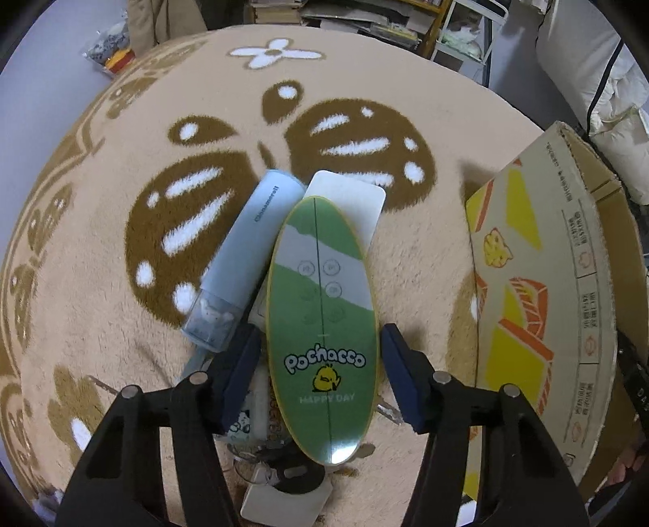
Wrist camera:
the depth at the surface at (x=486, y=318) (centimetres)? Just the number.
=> 14.4
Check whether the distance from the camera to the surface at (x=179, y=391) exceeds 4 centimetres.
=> yes
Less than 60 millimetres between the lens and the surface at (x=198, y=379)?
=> no
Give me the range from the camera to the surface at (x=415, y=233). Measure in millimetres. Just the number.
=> 163
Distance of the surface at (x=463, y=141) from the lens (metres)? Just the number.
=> 0.195
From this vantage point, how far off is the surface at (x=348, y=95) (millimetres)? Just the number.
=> 191
